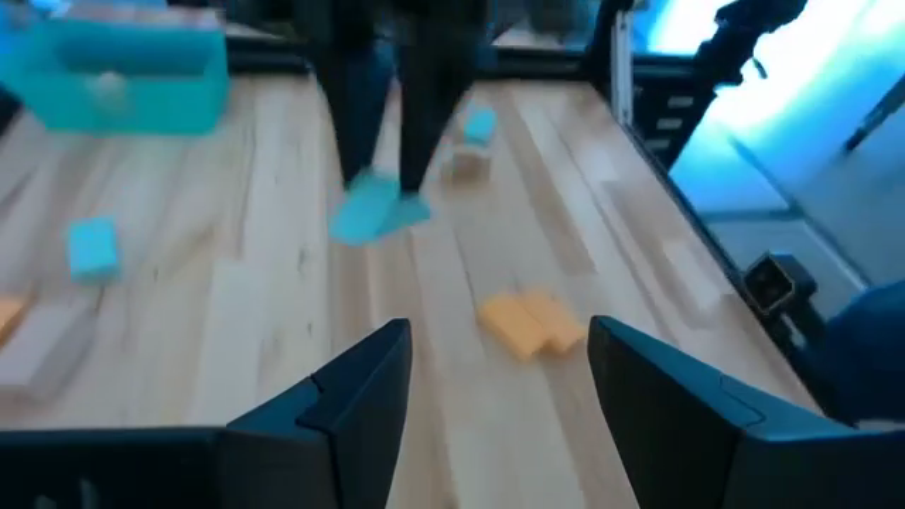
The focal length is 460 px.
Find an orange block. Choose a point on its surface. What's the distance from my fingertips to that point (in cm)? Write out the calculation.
Where the fingertips would meet: at (499, 339), depth ≈ 11.0 cm
Orange block: at (552, 313), depth ≈ 39.6 cm
Ahead = object depth - fingertip depth = 39.6 - 11.0 = 28.6 cm
Right of the fingertips ≈ 7.2 cm
Down from the fingertips ≈ 2.7 cm
Distance = sqrt(ahead^2 + right^2 + down^2) = sqrt(28.6^2 + 7.2^2 + 2.7^2) = 29.6 cm
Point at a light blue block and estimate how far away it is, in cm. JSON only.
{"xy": [92, 249], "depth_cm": 37.5}
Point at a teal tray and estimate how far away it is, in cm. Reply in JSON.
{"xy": [167, 61], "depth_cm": 55.2}
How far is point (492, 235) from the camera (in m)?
0.47
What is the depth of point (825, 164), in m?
2.25
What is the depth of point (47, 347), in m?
0.30
